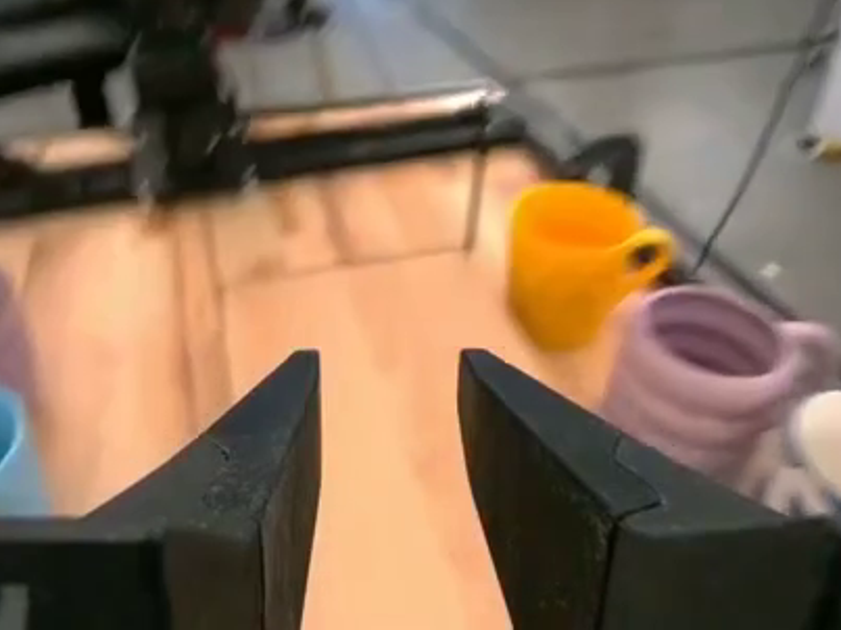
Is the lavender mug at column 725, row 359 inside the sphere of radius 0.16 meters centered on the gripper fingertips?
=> no
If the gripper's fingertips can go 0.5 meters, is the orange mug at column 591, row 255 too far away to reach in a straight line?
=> no
